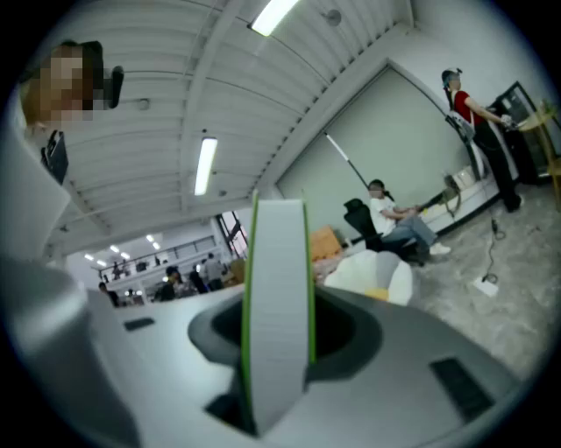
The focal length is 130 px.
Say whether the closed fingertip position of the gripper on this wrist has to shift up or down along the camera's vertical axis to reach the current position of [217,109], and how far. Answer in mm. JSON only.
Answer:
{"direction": "up", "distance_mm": 1433}

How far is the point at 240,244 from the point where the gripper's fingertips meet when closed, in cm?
582.5

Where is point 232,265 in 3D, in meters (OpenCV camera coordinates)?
(-1.450, 1.270, 3.430)

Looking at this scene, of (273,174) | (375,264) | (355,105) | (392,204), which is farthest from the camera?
(273,174)

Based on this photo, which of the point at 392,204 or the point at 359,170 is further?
the point at 359,170

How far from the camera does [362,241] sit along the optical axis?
205.7 centimetres

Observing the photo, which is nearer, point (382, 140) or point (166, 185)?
point (382, 140)

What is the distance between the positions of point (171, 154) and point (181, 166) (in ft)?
0.77

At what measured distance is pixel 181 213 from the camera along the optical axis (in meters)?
2.51

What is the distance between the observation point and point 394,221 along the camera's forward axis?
1287 mm

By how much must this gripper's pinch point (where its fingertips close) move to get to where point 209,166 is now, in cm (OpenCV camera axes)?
(-105.1, -80.6, 151.5)

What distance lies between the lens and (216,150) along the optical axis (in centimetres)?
181.4

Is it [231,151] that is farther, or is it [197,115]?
[231,151]

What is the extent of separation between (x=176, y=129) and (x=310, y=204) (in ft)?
8.45

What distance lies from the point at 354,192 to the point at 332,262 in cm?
122.4

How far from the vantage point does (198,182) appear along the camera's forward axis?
1763 millimetres

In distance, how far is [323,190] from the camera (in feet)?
7.99

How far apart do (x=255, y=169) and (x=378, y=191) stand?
2.40 meters

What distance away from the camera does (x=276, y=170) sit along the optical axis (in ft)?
9.08

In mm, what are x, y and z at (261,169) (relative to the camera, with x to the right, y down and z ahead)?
(-533, -1189, 2919)

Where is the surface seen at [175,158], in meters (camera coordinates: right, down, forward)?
(-1.597, -0.905, 1.501)

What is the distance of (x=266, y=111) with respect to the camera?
1.61 m

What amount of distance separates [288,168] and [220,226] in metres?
4.75

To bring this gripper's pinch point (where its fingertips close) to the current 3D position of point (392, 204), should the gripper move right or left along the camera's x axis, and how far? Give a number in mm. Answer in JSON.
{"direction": "right", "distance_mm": 1352}

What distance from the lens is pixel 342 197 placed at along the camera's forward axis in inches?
87.36

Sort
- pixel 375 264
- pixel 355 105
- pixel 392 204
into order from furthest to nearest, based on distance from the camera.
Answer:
pixel 355 105
pixel 392 204
pixel 375 264

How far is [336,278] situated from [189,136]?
7.606 feet
